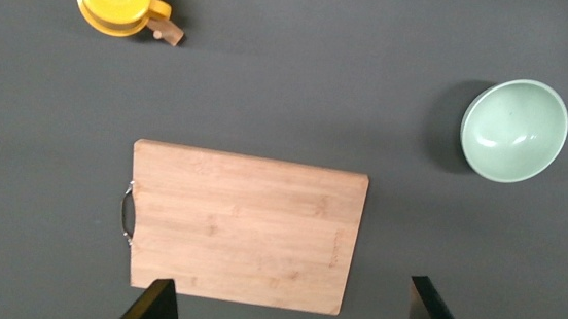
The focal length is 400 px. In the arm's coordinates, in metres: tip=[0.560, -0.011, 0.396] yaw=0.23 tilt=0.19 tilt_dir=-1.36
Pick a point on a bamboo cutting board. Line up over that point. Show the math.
Bamboo cutting board: at (245, 229)
Going straight down, the gripper lands at: (313, 117)
Gap right in the image ≈ -0.104 m
Gap up in the image ≈ -0.164 m
Image right, in the arm's axes = (cos(yaw), sin(yaw)) = (cos(0.23), sin(0.23)) = (0.974, 0.228)
Image up, in the arm's axes = (-sin(yaw), cos(yaw)) = (-0.228, 0.974)
Move = gap right * image right + gap up * image up = -0.104 * (0.974, 0.228) + (-0.164) * (-0.228, 0.974) = (-0.064, -0.183) m
New position = tip + move = (0.560, -0.011) + (-0.064, -0.183) = (0.496, -0.194) m
Distance to move = sqrt((-0.064)^2 + (-0.183)^2) = 0.194 m
Lined up before moving (within 0.02 m)? 0.194 >= 0.02, so no
